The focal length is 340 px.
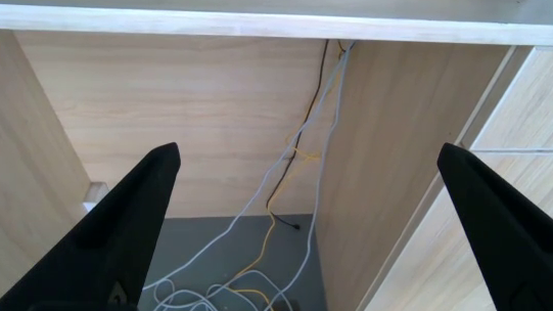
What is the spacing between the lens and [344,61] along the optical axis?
77.7 cm

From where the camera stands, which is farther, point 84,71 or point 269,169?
point 269,169

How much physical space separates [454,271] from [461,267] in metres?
0.02

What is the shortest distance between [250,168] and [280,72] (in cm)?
34.6

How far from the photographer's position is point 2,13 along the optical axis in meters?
0.27

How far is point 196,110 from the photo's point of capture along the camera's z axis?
2.951ft

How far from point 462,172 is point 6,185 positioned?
86.2 centimetres

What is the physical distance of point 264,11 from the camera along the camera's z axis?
28.4cm

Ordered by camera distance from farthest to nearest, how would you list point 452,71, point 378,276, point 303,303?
1. point 303,303
2. point 378,276
3. point 452,71

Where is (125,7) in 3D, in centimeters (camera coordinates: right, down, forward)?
(-12.1, -11.7, 27.5)

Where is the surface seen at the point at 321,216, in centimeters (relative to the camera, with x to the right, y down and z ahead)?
(14.2, 20.0, 109.1)

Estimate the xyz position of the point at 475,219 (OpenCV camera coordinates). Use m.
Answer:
(0.063, 0.020, 0.105)

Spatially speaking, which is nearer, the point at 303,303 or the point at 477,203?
the point at 477,203

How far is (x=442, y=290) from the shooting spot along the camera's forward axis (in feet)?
2.12

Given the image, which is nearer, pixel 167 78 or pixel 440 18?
pixel 440 18

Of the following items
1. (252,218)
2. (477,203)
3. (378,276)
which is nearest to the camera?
(477,203)

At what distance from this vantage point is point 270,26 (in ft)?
0.95

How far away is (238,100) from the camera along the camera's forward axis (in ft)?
2.89

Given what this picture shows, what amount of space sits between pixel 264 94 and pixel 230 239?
1.790ft

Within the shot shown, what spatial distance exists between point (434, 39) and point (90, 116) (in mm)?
858

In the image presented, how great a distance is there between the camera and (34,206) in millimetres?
789

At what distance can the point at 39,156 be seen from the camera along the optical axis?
809mm
